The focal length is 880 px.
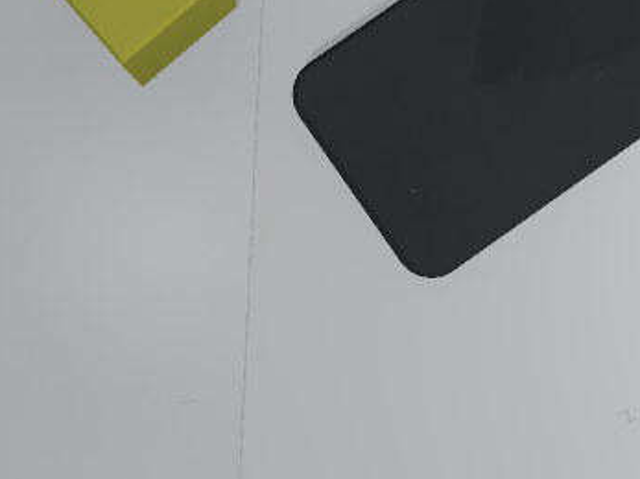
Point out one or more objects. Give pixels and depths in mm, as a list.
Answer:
- phone (539, 72): 256 mm

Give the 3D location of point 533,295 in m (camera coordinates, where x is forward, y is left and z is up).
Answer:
(0.265, -0.064, -0.017)

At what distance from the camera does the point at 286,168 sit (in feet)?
0.86

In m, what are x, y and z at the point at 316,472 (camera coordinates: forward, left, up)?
(0.262, 0.001, -0.070)

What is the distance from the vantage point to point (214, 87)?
0.26m

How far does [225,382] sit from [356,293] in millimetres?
47

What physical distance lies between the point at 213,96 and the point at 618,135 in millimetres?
119

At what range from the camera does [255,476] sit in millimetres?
261

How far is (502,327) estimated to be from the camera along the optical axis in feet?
0.87

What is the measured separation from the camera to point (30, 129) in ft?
0.84

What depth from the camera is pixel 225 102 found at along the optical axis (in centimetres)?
25.9

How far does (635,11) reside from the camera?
25.7 centimetres

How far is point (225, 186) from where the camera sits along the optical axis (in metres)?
0.26
